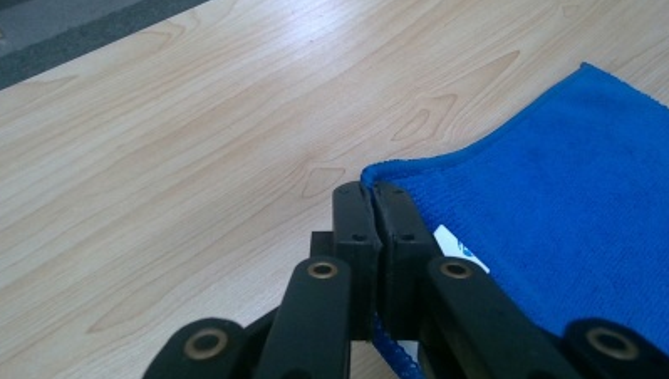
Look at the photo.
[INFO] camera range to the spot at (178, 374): 5.1 cm.
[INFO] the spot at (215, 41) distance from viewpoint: 26.9 cm.
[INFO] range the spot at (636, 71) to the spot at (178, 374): 34.8 cm.
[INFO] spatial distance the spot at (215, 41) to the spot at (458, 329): 27.2 cm.
